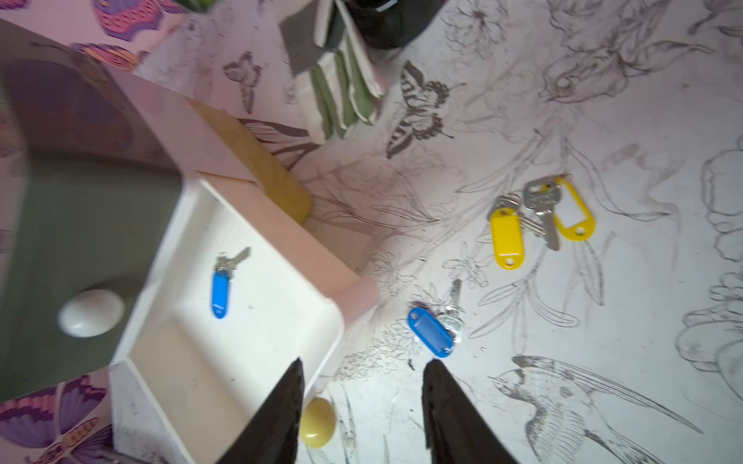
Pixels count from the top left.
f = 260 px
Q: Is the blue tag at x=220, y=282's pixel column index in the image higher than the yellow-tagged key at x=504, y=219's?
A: no
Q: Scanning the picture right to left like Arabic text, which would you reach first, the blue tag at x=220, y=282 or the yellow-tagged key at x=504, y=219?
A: the yellow-tagged key
